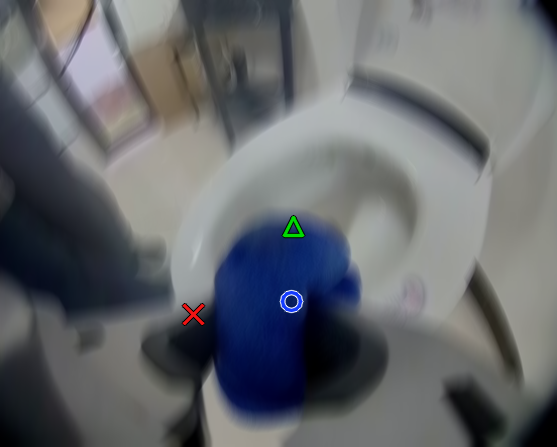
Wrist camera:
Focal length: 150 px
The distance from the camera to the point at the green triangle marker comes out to 8 centimetres.
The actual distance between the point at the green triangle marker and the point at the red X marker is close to 6 centimetres.
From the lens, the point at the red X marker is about 5 centimetres away.
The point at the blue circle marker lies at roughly 7 centimetres from the camera.
